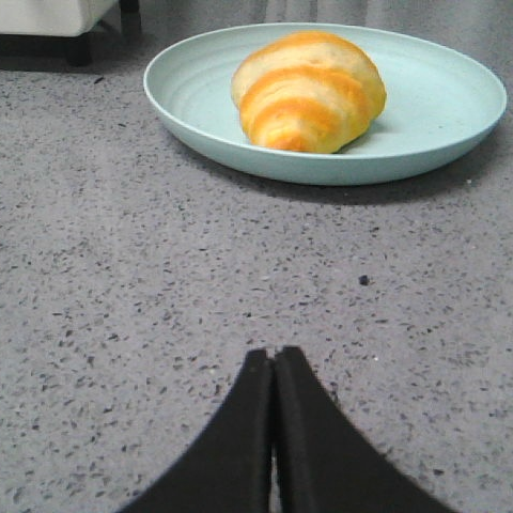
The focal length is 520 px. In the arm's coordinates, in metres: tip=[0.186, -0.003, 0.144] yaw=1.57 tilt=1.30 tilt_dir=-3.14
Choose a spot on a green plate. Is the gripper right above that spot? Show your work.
Green plate: at (445, 106)
Going straight down, the gripper lands at: (283, 480)
Offset right in the image ≈ 0.107 m
Offset up in the image ≈ 0.239 m
Image right, in the arm's axes = (cos(yaw), sin(yaw)) = (cos(1.57), sin(1.57)) = (0.001, 1.000)
Image up, in the arm's axes = (-sin(yaw), cos(yaw)) = (-1.000, 0.001)
Move = offset right × image right + offset up × image up = 0.107 × (0.001, 1.000) + 0.239 × (-1.000, 0.001) = (-0.239, 0.107) m
Goal = tip + move = (0.186, -0.003) + (-0.239, 0.107) = (-0.053, 0.104) m
Length of the move = √((-0.239)² + 0.107²) = 0.262 m
Lined up (within 0.02 m)? 0.262 ≥ 0.02, so no
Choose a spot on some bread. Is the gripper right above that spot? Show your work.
Bread: at (307, 91)
Going straight down, the gripper lands at: (283, 480)
Offset right in the image ≈ 0.016 m
Offset up in the image ≈ 0.175 m
Image right, in the arm's axes = (cos(yaw), sin(yaw)) = (cos(1.57), sin(1.57)) = (0.001, 1.000)
Image up, in the arm's axes = (-sin(yaw), cos(yaw)) = (-1.000, 0.001)
Move = offset right × image right + offset up × image up = 0.016 × (0.001, 1.000) + 0.175 × (-1.000, 0.001) = (-0.175, 0.016) m
Goal = tip + move = (0.186, -0.003) + (-0.175, 0.016) = (0.011, 0.013) m
Length of the move = √((-0.175)² + 0.016²) = 0.176 m
Lined up (within 0.02 m)? 0.176 ≥ 0.02, so no
